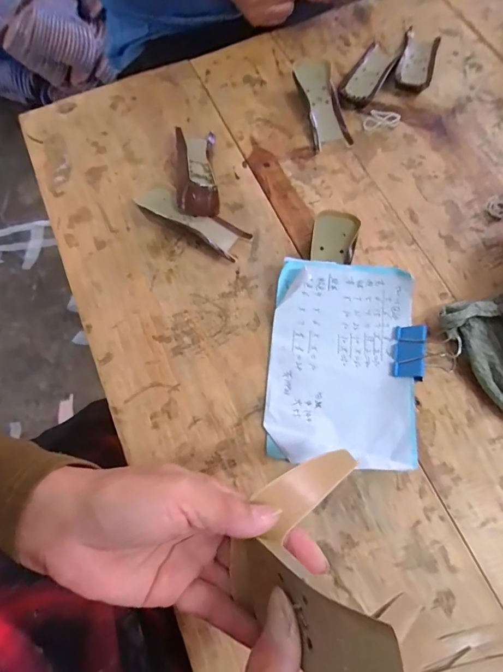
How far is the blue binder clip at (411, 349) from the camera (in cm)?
35.1
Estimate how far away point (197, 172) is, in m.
0.403
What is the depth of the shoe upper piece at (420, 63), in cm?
48.5
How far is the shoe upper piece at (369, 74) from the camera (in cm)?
47.9
